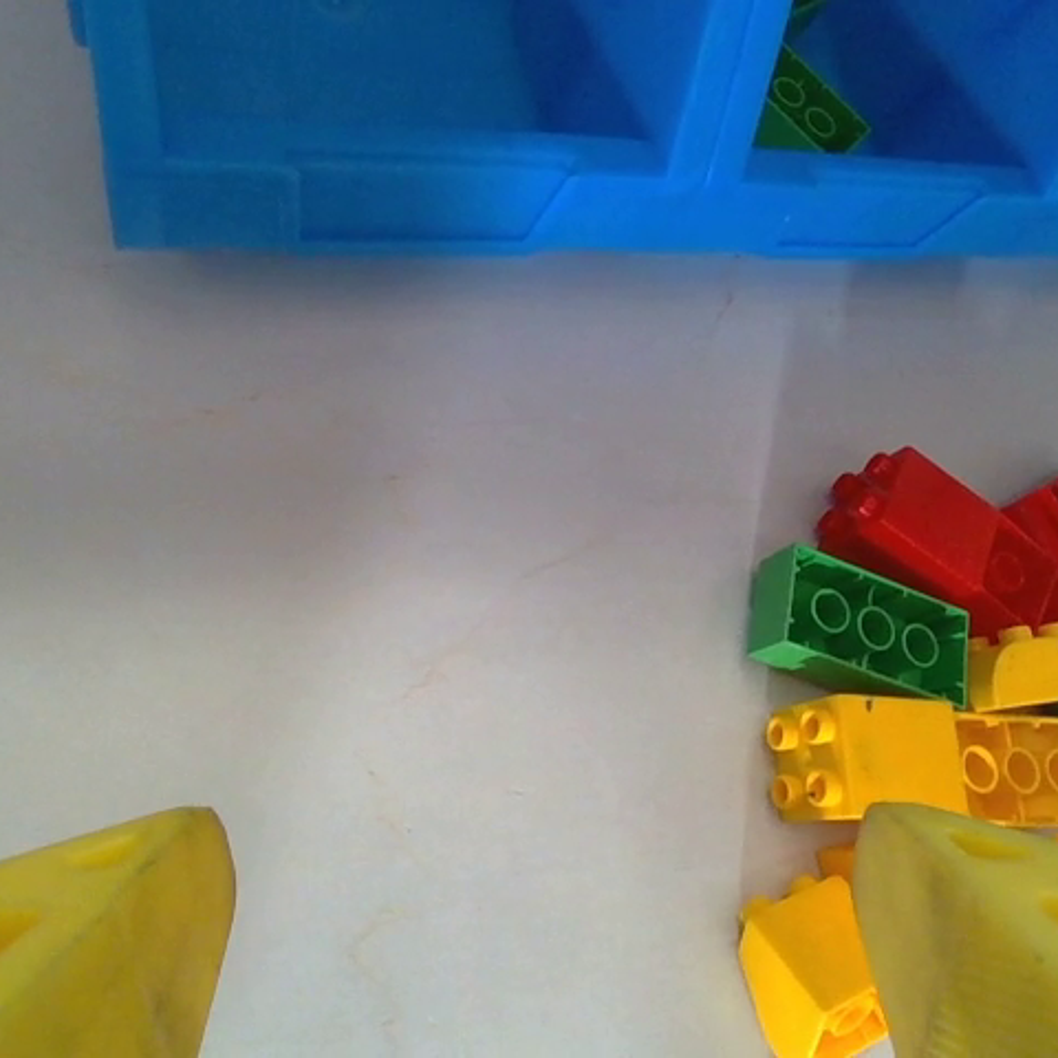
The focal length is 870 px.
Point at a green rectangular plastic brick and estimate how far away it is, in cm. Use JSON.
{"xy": [838, 627], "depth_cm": 24.9}
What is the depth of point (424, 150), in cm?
21.3
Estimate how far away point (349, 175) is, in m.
0.209
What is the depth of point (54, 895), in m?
0.072
